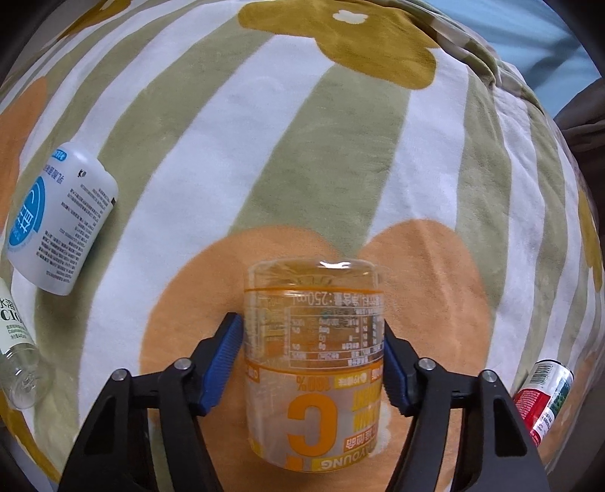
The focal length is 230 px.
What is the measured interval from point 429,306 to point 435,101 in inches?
7.30

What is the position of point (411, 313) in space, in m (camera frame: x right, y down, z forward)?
(0.068, 0.034, 0.131)

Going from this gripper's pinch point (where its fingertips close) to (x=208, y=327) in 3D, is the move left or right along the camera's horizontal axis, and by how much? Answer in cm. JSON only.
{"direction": "left", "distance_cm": 5.1}

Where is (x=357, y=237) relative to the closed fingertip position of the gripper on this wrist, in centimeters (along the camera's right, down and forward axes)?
(3.1, -4.9, 0.4)

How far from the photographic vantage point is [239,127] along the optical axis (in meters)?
0.13

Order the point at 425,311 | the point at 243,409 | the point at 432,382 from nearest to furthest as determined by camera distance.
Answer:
the point at 432,382 → the point at 243,409 → the point at 425,311

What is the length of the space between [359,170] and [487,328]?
158 millimetres

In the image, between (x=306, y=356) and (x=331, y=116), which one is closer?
(x=306, y=356)

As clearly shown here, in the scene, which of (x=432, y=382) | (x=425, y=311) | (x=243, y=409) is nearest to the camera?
(x=432, y=382)

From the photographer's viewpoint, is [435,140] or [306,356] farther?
[435,140]

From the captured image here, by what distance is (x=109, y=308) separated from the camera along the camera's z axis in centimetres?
10.5

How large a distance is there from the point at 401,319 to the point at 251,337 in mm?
91

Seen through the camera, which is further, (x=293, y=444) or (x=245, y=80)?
(x=245, y=80)

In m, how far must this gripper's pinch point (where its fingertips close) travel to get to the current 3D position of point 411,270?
0.07

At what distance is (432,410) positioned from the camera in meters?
0.05

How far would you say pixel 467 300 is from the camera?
0.454 feet

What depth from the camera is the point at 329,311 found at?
0.262 feet

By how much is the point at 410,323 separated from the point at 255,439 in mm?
109

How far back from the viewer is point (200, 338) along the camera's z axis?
112 mm

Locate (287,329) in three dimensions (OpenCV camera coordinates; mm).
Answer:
(-5, 25, 79)

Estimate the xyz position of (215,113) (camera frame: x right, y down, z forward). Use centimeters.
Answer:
(-6.0, -10.0, 13.0)

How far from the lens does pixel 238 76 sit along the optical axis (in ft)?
0.44

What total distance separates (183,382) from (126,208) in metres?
0.12

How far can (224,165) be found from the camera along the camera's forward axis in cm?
12.8

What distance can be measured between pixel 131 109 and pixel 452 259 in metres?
0.28

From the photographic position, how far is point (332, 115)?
140 millimetres

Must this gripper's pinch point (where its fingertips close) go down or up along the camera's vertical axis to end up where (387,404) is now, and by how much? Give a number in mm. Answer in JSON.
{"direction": "down", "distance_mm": 54}
